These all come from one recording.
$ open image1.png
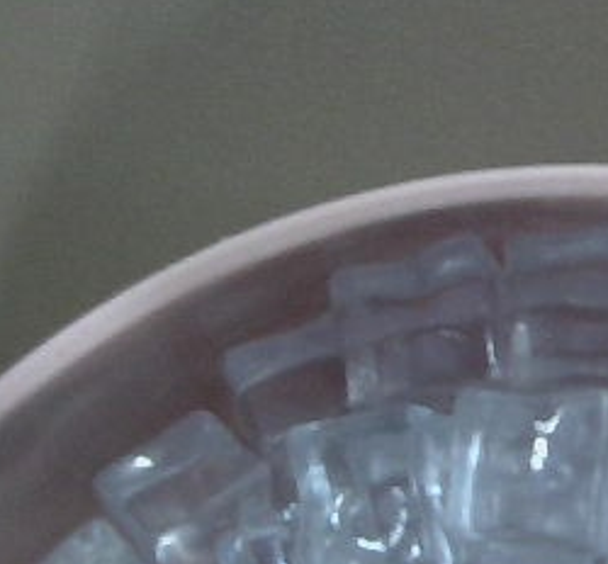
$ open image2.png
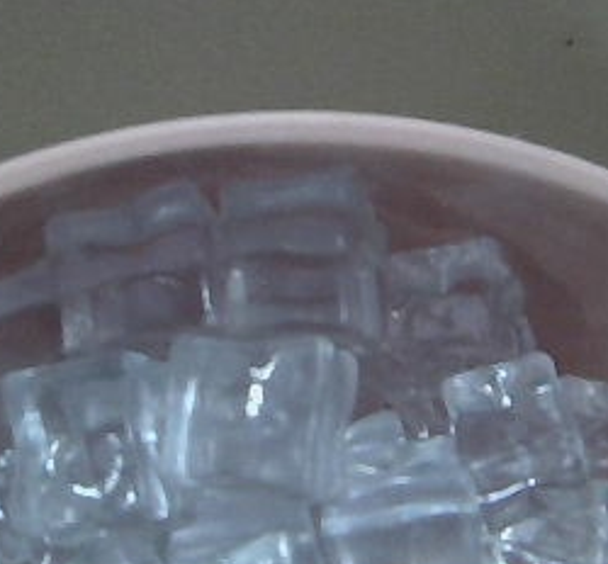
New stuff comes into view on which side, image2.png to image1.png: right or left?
Left
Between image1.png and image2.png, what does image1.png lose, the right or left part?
Right
